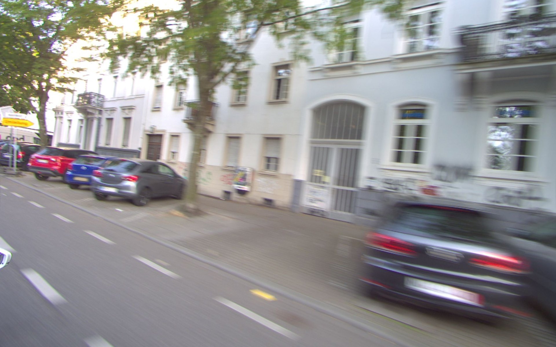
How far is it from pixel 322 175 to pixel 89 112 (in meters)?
21.0

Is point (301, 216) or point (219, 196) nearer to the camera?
point (301, 216)

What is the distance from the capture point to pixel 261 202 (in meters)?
12.8

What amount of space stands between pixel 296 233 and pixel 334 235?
42.0 inches

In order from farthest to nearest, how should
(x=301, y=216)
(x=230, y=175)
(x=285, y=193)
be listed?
(x=230, y=175) → (x=285, y=193) → (x=301, y=216)

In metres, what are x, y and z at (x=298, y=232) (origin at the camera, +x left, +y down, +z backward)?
(-0.53, 1.36, -7.90)

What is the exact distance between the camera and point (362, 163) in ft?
33.6

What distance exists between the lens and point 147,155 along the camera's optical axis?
19356mm

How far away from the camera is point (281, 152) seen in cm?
1229

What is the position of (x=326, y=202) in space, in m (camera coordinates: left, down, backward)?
(-1.86, 0.79, -11.19)

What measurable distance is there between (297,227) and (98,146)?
21.3m

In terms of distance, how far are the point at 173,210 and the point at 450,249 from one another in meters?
7.62

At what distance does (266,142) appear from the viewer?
1303 centimetres

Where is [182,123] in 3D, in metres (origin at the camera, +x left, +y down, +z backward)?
(5.68, -3.28, -16.77)

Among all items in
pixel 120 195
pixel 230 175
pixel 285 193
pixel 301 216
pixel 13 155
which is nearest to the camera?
pixel 120 195

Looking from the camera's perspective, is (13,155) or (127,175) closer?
(127,175)

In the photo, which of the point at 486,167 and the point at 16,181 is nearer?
the point at 486,167

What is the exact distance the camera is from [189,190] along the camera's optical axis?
8.40m

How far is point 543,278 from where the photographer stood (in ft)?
12.2

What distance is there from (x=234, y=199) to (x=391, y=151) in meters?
7.45

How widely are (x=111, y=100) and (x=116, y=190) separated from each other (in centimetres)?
1724

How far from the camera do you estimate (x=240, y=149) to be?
45.1 feet

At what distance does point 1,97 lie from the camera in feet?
77.3
